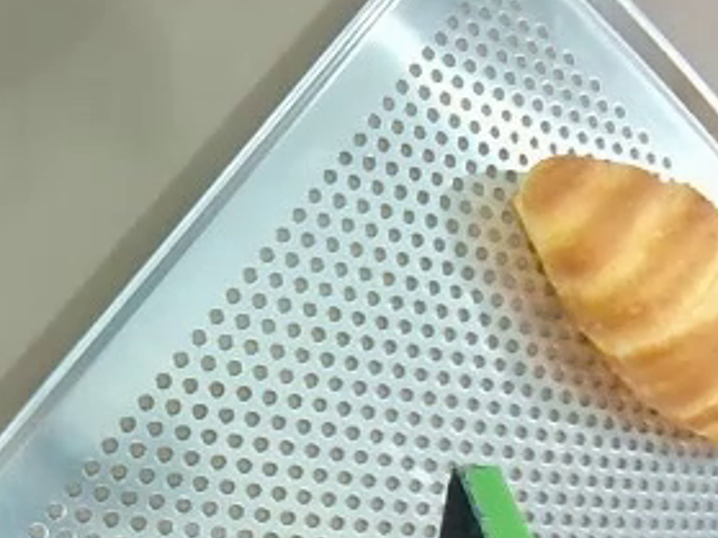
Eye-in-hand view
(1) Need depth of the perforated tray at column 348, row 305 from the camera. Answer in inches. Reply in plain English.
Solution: Along the camera's viewing axis, the perforated tray at column 348, row 305 is 11.3 in out.
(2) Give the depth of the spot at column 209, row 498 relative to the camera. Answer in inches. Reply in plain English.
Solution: The distance from the camera to the spot at column 209, row 498 is 10.5 in.
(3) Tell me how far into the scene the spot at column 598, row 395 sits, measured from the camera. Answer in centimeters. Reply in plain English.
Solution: The depth of the spot at column 598, row 395 is 32.1 cm.
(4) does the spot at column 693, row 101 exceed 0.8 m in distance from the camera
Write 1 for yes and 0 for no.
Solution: 0
